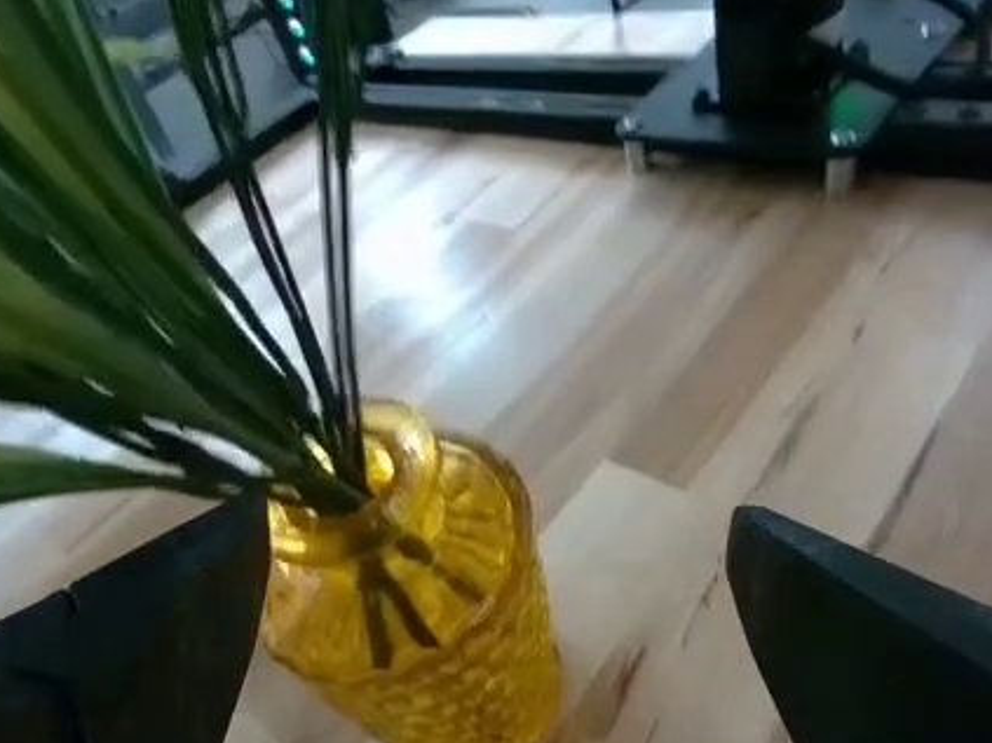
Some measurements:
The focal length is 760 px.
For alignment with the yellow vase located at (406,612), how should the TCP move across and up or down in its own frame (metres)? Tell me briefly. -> Move 0.017m left and 0.036m down.
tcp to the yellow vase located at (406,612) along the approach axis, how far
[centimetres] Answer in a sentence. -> Measured along the approach axis, the fingertips are short of the yellow vase located at (406,612) by 3.4cm.
